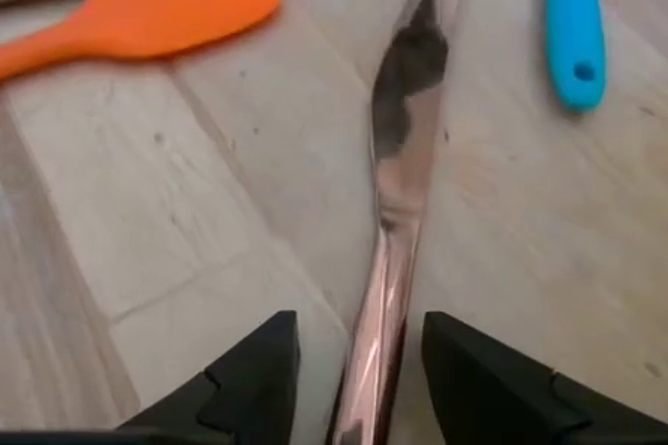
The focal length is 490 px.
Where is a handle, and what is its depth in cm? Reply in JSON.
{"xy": [572, 8], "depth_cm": 14.0}
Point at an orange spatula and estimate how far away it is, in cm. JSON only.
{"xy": [186, 3], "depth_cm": 13.9}
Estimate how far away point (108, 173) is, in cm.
12.0
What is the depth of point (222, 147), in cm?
12.5
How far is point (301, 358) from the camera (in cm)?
10.4
